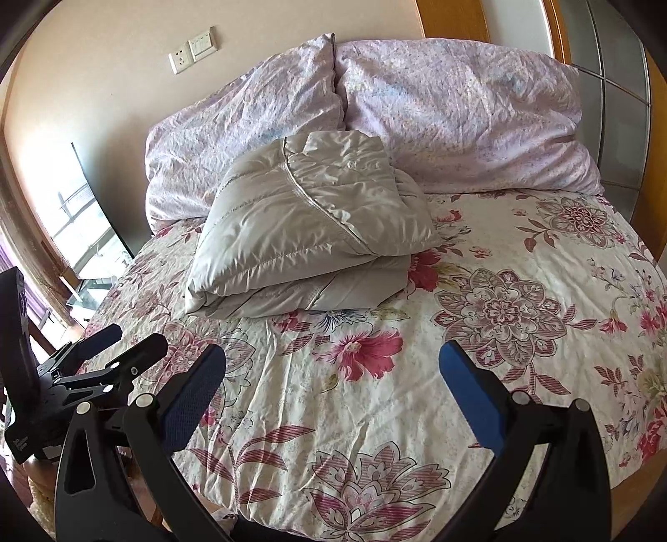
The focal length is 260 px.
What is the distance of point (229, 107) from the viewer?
1.507 ft

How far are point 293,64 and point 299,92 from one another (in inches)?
3.69

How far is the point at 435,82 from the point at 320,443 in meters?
0.55

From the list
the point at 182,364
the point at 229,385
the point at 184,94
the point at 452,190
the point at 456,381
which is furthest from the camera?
the point at 184,94

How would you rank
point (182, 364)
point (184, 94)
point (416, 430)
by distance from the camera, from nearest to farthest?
point (416, 430), point (182, 364), point (184, 94)

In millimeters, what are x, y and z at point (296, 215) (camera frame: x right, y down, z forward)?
(-36, -54, 245)

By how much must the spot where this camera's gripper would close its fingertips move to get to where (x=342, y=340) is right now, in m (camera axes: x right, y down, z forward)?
(0.008, 0.032, 0.119)

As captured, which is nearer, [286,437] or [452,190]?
[286,437]

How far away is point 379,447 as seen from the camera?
0.17 metres

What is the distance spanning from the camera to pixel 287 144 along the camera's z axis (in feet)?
1.19

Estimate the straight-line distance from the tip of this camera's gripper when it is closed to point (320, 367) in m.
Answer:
0.12

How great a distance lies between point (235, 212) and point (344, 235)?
13.4 centimetres

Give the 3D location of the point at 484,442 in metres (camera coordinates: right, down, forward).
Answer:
(0.051, 0.058, 0.061)

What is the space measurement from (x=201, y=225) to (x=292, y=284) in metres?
0.41

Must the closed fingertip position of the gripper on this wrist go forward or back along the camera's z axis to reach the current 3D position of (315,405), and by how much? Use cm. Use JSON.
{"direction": "forward", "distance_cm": 7.5}

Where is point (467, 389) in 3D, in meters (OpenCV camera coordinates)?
(0.051, 0.045, 0.080)

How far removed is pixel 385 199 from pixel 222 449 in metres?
0.30

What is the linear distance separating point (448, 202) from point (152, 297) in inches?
21.94

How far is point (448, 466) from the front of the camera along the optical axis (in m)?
0.14

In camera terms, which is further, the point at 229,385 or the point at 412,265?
the point at 412,265

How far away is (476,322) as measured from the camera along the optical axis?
224 millimetres

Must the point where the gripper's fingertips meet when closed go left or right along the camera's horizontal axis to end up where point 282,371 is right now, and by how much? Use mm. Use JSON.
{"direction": "left", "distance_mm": 50}

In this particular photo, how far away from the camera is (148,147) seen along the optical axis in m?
0.59

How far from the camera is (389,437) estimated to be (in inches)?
6.65

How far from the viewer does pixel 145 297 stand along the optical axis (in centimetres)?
40.0

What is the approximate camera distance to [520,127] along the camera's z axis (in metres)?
0.32
